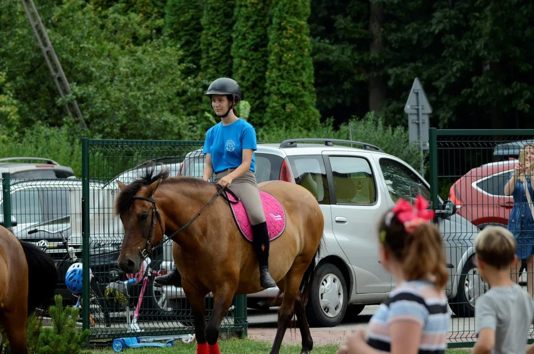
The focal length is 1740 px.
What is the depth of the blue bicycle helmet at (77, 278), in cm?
1910.9
